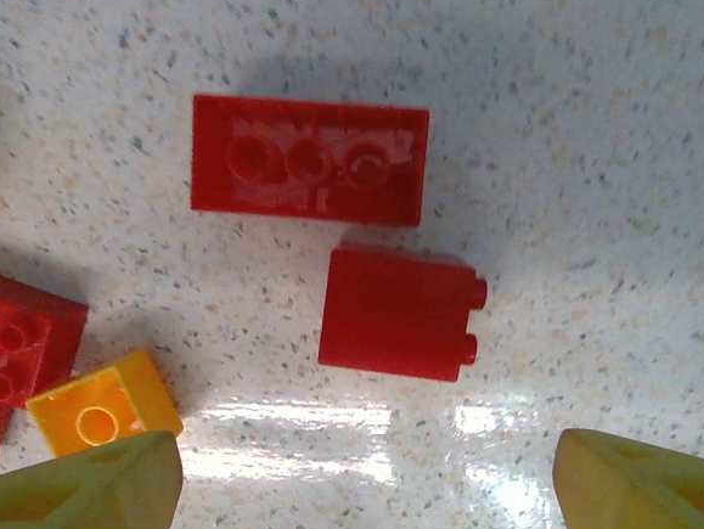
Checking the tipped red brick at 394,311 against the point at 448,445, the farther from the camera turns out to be the point at 448,445.
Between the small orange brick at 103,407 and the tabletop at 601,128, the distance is one hundred seventy-five millimetres.
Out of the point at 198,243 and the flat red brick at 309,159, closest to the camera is the flat red brick at 309,159.
